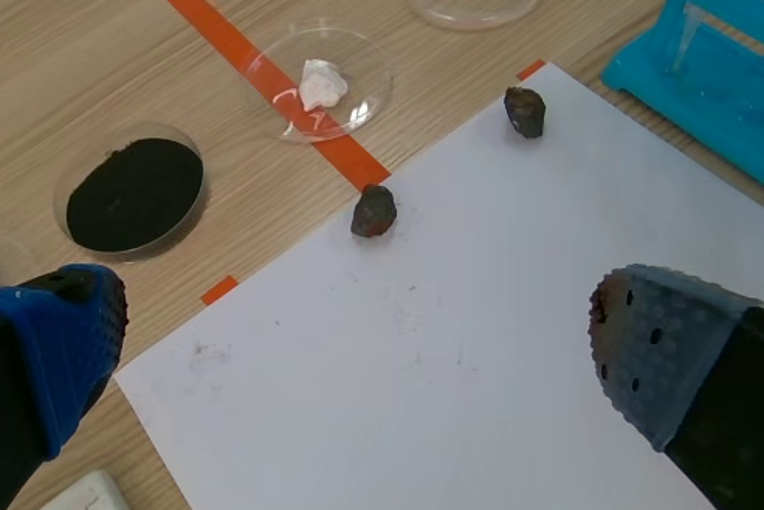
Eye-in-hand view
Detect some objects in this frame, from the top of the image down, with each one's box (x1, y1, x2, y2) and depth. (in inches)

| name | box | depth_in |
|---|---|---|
| petri dish | [243, 23, 394, 143] | 14.8 |
| white rock | [299, 59, 349, 112] | 13.8 |
| dark brown rock | [504, 87, 545, 138] | 12.3 |
| petri dish | [53, 122, 206, 262] | 13.8 |
| black powder | [67, 138, 203, 253] | 13.8 |
| dark brown rock | [350, 184, 397, 237] | 11.8 |
| orange tape strip | [201, 276, 237, 305] | 12.5 |

